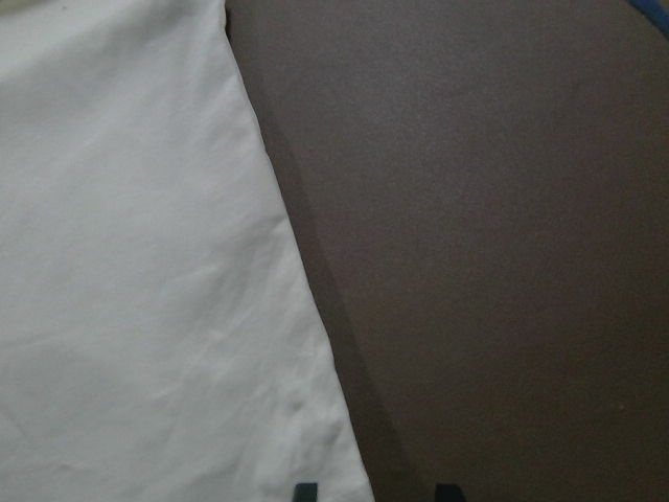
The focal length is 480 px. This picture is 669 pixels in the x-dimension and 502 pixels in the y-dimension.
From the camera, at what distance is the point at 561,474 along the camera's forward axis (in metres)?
0.15

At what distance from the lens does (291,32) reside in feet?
0.80

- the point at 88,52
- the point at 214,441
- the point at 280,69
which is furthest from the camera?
the point at 88,52

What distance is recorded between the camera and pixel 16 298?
0.700 ft

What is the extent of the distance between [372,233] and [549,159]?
0.07 meters

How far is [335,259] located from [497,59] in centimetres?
11.5

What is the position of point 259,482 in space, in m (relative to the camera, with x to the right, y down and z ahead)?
(-0.026, 0.080, 0.166)

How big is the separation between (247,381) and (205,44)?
0.17 metres

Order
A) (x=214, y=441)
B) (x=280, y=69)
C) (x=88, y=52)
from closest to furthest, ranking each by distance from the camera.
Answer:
(x=214, y=441) → (x=280, y=69) → (x=88, y=52)

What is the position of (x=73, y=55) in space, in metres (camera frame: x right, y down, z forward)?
(-0.141, -0.104, 0.259)

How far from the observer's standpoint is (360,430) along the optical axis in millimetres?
168

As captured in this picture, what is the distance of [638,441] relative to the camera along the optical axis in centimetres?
15.0

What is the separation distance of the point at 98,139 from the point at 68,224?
0.04 metres

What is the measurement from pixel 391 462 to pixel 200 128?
6.54 inches

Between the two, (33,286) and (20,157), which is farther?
(20,157)

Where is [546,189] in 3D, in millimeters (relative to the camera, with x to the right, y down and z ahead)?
(81, -23, 186)

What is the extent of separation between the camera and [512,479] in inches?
6.04

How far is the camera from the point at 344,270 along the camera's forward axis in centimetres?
19.0

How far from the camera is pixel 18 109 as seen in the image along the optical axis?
25.3 cm

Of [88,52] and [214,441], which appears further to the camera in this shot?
[88,52]

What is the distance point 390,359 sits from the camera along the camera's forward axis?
17.4 centimetres

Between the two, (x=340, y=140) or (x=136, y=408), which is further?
(x=340, y=140)

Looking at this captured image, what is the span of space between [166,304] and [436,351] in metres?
0.11
